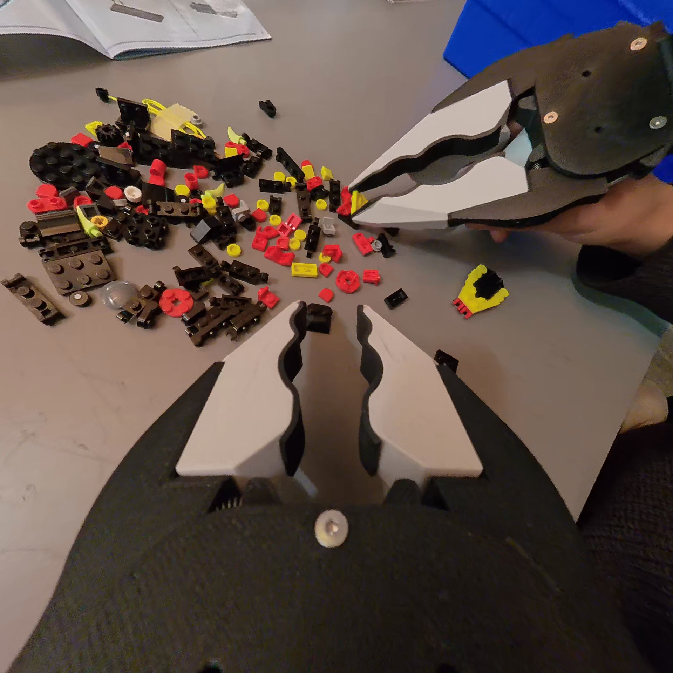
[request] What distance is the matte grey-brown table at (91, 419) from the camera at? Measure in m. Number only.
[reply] 0.126
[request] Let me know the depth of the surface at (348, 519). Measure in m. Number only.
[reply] 0.052
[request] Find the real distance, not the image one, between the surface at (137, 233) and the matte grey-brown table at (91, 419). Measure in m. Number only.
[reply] 0.096
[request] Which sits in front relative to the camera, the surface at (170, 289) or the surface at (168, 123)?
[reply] surface at (170, 289)
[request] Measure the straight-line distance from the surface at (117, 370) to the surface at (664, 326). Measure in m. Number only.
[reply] 0.455
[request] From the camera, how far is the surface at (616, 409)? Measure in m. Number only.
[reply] 0.223
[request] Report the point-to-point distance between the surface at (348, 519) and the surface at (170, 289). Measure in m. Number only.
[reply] 0.151
